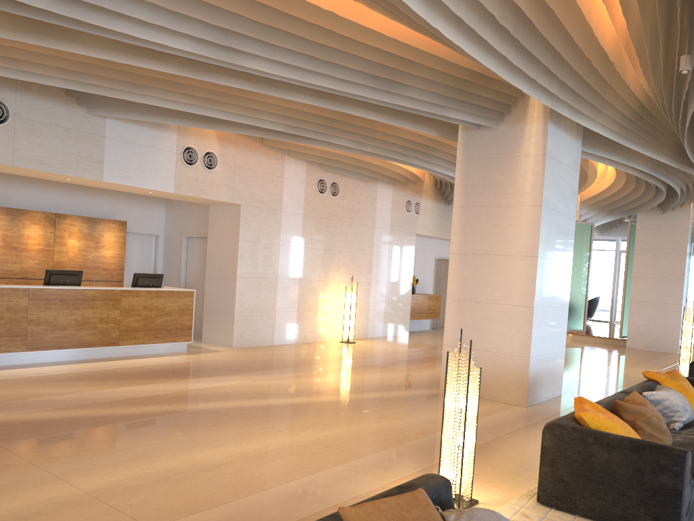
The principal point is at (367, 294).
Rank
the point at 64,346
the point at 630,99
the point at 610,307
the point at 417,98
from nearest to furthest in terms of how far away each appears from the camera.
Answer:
the point at 417,98, the point at 630,99, the point at 64,346, the point at 610,307

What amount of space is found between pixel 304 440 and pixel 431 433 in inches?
52.0

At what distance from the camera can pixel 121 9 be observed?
5061 mm

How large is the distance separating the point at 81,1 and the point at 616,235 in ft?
70.3

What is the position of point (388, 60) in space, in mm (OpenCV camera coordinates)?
(215, -2498, 6389)

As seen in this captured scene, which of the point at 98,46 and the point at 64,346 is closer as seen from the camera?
the point at 98,46

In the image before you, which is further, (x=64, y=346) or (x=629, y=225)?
(x=629, y=225)

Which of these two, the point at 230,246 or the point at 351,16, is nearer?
the point at 351,16

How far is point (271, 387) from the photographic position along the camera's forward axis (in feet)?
25.1

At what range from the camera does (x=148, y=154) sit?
9273 millimetres

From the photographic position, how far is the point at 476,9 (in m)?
4.91

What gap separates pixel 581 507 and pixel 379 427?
8.05ft

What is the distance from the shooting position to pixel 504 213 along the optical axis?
7684 millimetres

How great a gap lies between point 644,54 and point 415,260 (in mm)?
10093

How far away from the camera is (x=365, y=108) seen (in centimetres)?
756

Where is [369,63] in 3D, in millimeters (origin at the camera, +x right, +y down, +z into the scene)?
(13, -2472, 6415)

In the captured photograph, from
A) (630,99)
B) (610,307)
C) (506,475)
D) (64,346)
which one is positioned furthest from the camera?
(610,307)

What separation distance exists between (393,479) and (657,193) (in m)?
11.7

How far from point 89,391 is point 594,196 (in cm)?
1388

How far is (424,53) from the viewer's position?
6.52 metres

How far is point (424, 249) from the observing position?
54.9ft

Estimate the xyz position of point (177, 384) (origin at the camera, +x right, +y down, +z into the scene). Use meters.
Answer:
(-2.35, 1.11, 7.42)

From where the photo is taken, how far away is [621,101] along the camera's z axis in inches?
293
